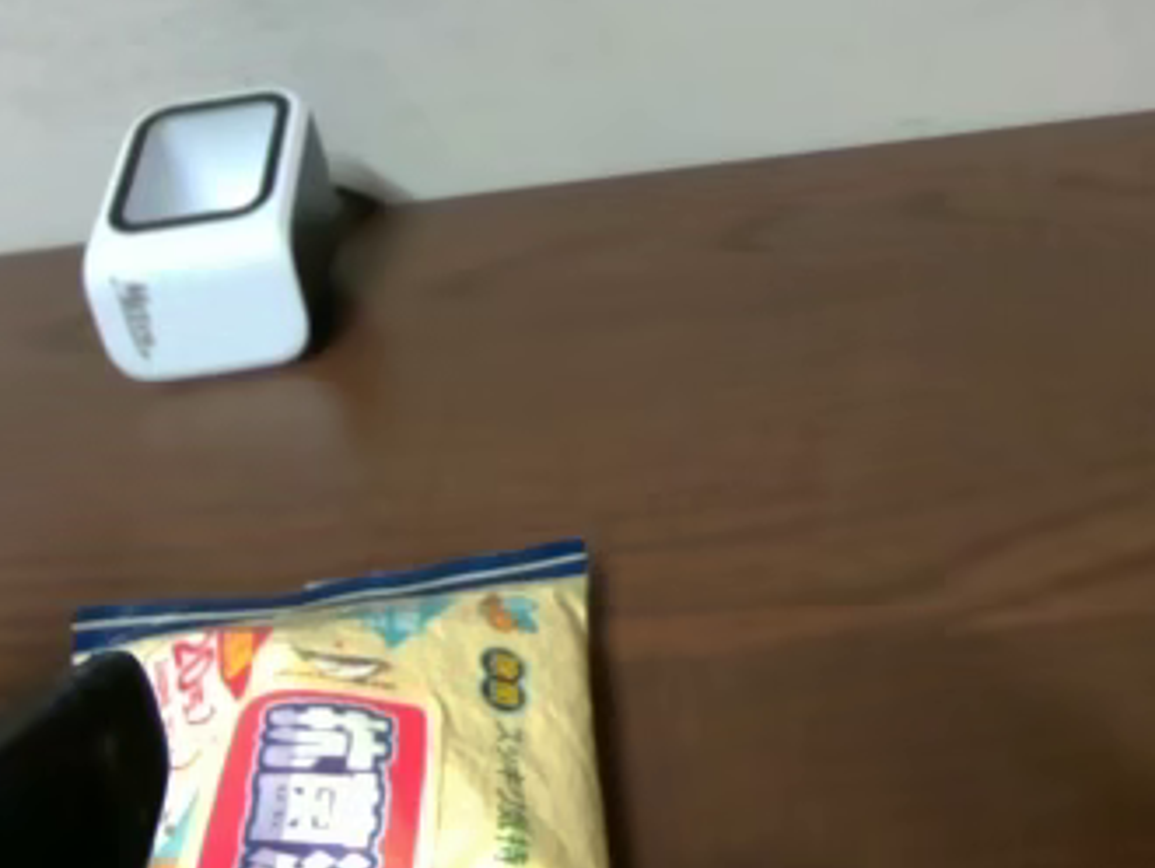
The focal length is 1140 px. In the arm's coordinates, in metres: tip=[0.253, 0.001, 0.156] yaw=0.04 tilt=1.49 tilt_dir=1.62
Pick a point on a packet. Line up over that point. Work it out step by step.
Packet: pixel (383, 813)
Where the gripper would land: below the picture
Error right in the picture ~ -0.084 m
Error up in the picture ~ 0.089 m
Picture right, in the arm's axes = (cos(yaw), sin(yaw)) = (cos(0.04), sin(0.04)) = (0.999, 0.040)
Picture up, in the arm's axes = (-sin(yaw), cos(yaw)) = (-0.040, 0.999)
Move = error right * picture right + error up * picture up = -0.084 * (0.999, 0.040) + 0.089 * (-0.040, 0.999) = (-0.087, 0.086) m
Goal = tip + move = (0.253, 0.001) + (-0.087, 0.086) = (0.166, 0.087) m
Distance to move = sqrt((-0.087)**2 + 0.086**2) = 0.122 m
Lined up before moving (within 0.02 m)? 0.122 >= 0.02, so no
